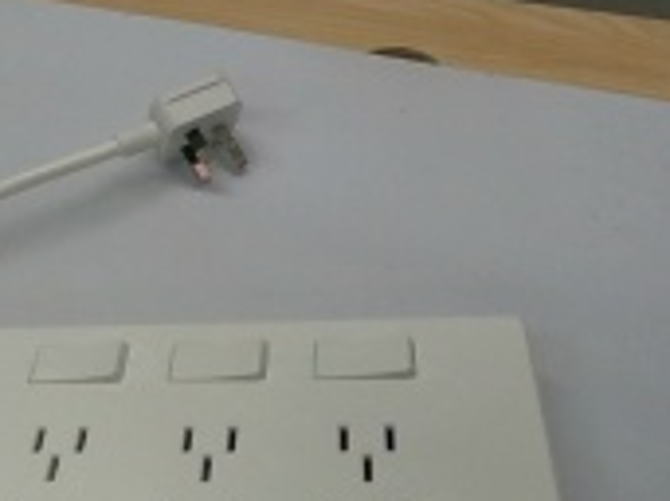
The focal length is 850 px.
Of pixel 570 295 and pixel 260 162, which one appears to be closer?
pixel 570 295

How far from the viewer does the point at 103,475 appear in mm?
237

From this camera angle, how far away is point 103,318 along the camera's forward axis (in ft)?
1.009

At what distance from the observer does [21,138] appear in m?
0.385

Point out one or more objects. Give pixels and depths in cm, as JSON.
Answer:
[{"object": "plug", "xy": [197, 127], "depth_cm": 34.4}, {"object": "power strip", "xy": [213, 487], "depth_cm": 23.5}]

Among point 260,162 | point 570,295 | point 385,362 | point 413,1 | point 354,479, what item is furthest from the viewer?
point 413,1

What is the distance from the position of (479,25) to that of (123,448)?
0.317 meters

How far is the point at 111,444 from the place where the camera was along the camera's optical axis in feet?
0.801

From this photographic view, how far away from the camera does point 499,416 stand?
9.68 inches

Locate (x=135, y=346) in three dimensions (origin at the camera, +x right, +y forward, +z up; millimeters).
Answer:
(-63, 267, -30)

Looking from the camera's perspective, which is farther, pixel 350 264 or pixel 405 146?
pixel 405 146

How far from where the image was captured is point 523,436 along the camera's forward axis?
242 mm

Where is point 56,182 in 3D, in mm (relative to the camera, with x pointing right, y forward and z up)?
(-122, 362, 30)

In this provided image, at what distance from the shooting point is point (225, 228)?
33.7 cm

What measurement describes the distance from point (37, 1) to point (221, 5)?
0.108 m

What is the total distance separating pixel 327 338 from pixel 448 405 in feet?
0.136

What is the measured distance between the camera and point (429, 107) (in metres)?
0.382

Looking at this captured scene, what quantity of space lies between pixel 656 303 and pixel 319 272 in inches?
4.56
